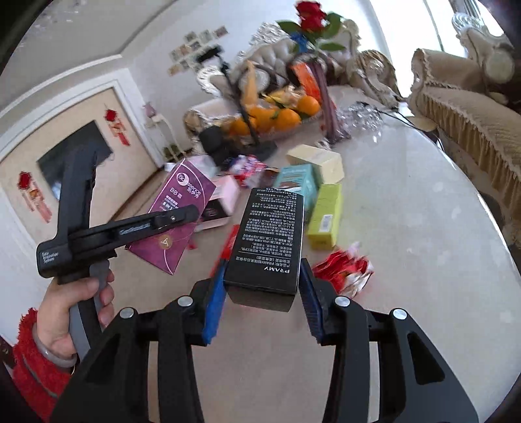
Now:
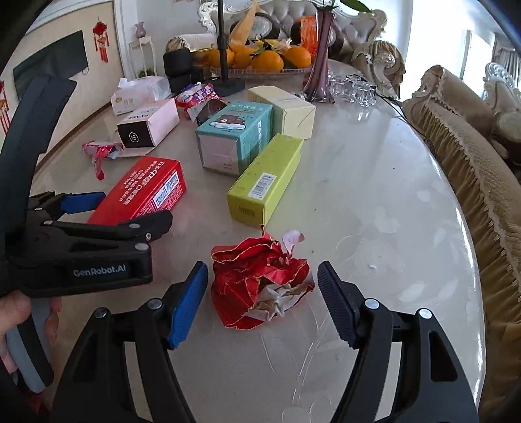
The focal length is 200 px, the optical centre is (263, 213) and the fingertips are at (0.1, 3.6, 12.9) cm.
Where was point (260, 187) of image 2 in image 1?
[325, 224]
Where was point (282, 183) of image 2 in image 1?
[337, 216]
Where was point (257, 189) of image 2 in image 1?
[323, 226]
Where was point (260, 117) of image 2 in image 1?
[307, 177]
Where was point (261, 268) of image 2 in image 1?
[341, 266]
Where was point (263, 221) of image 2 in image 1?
[333, 244]
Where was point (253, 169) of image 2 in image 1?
[316, 214]
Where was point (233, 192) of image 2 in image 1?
[309, 232]
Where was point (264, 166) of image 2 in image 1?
[322, 210]
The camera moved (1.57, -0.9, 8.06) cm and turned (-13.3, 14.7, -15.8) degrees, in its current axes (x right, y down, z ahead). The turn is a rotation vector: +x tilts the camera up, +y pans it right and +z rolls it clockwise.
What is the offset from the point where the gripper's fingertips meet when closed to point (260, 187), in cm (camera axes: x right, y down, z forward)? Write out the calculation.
Match in image 1: (325, 224)
Lens distortion: too large to triangulate
Depth ~ 13.8 cm
Right of the camera = (x - centre x) * depth / focal length = (260 - 263) * 13.8 / 200 = -0.2 cm
Down from the camera = (y - centre y) * depth / focal length = (187 - 213) * 13.8 / 200 = -1.8 cm
Offset = (right, down, depth) - fingertips = (-0.2, -1.8, 13.8) - (0.1, 3.6, 12.9) = (-0.3, -5.4, 0.9) cm
Is that point where the fingertips would close? no
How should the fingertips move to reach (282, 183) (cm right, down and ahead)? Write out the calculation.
Match in image 1: (337, 216)
Lens distortion: small
Without the rotation = (337, 216) rotated by (13.3, -14.7, 15.8) degrees = (286, 183)
Shift in x = 286 - 282 = 4 px, too small to triangulate
Depth ~ 15.5 cm
Right of the camera = (x - centre x) * depth / focal length = (282 - 263) * 15.5 / 200 = 1.5 cm
Down from the camera = (y - centre y) * depth / focal length = (183 - 213) * 15.5 / 200 = -2.3 cm
Offset = (right, down, depth) - fingertips = (1.5, -2.3, 15.5) - (0.1, 3.6, 12.9) = (1.4, -5.9, 2.6) cm
Is that point where the fingertips would close? no
